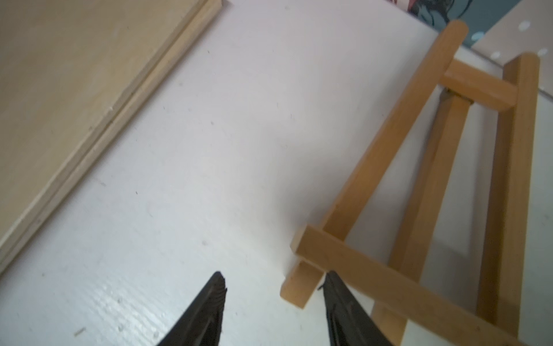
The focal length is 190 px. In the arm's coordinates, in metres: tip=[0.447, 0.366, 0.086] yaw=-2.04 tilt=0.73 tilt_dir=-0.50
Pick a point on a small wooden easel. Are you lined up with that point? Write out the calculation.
Small wooden easel: at (404, 300)
Where the gripper would land if it went straight down: (273, 259)
Gap right in the picture ≈ 0.078 m
Gap up in the picture ≈ -0.014 m
Picture right, in the arm's axes = (cos(yaw), sin(yaw)) = (cos(-2.04), sin(-2.04)) = (-0.452, -0.892)
Picture up, in the arm's axes = (-sin(yaw), cos(yaw)) = (0.892, -0.452)
Move = gap right × picture right + gap up × picture up = 0.078 × (-0.452, -0.892) + (-0.014) × (0.892, -0.452) = (-0.048, -0.063) m
New position = tip + move = (0.447, 0.366) + (-0.048, -0.063) = (0.399, 0.303) m
Length of the move = √((-0.048)² + (-0.063)²) = 0.079 m
Lined up (within 0.02 m)? 0.079 ≥ 0.02, so no
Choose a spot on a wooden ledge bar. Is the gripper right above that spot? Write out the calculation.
Wooden ledge bar: at (369, 276)
Where the gripper would land if it went straight down: (273, 259)
Gap right in the picture ≈ 0.057 m
Gap up in the picture ≈ -0.002 m
Picture right, in the arm's axes = (cos(yaw), sin(yaw)) = (cos(-2.04), sin(-2.04)) = (-0.452, -0.892)
Picture up, in the arm's axes = (-sin(yaw), cos(yaw)) = (0.892, -0.452)
Move = gap right × picture right + gap up × picture up = 0.057 × (-0.452, -0.892) + (-0.002) × (0.892, -0.452) = (-0.028, -0.050) m
New position = tip + move = (0.447, 0.366) + (-0.028, -0.050) = (0.419, 0.316) m
Length of the move = √((-0.028)² + (-0.050)²) = 0.057 m
Lined up (within 0.02 m)? 0.057 ≥ 0.02, so no
